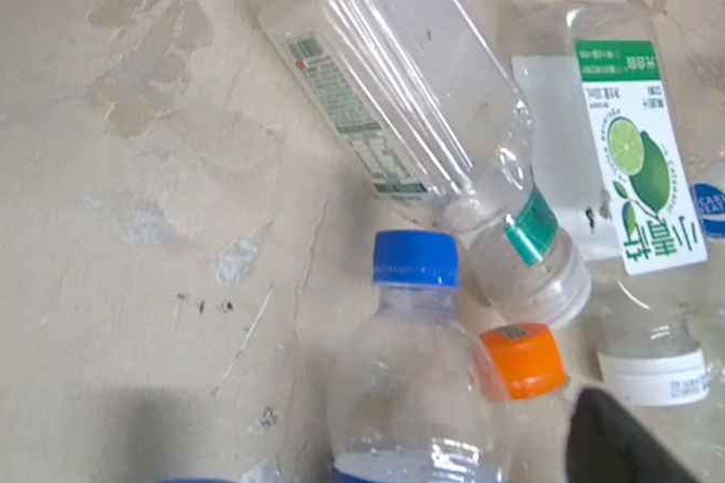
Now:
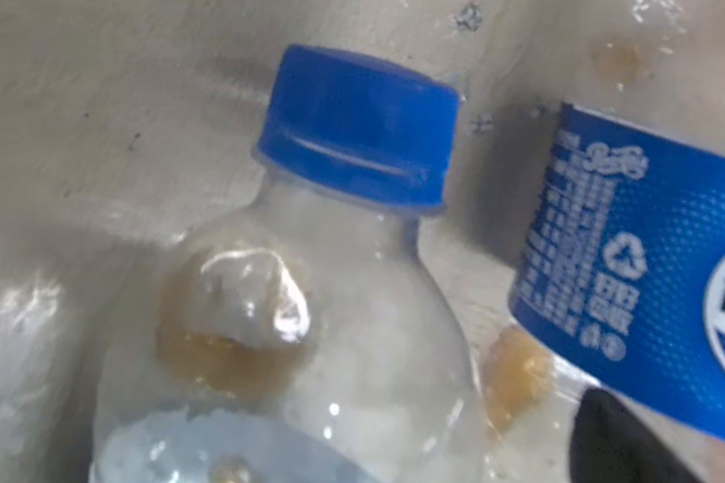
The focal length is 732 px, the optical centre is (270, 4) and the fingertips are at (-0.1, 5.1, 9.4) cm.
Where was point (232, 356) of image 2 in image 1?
out of view
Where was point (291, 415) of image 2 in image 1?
out of view
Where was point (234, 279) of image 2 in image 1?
out of view
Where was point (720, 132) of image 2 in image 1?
[408, 459]
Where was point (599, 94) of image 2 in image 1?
[347, 451]
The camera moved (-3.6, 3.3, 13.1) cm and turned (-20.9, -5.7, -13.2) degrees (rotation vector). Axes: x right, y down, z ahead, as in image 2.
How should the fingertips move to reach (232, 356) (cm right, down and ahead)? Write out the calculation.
Same point in image 1: out of view, so can't triangulate
Depth ≈ 10.6 cm
Right of the camera ≈ -0.6 cm
Down from the camera ≈ 4.8 cm
Offset = (right, down, depth) − fingertips = (-0.6, 4.8, 10.6) − (-0.1, 5.1, 9.4) = (-0.5, -0.3, 1.2) cm
If I closed now, would that point be between the fingertips? maybe
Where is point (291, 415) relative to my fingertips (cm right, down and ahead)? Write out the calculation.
Same point in image 1: out of view, so can't triangulate
Depth ≈ 10.2 cm
Right of the camera ≈ 0.3 cm
Down from the camera ≈ 5.4 cm
Offset = (right, down, depth) − fingertips = (0.3, 5.4, 10.2) − (-0.1, 5.1, 9.4) = (0.4, 0.3, 0.8) cm
If I closed now, would that point be between the fingertips? maybe
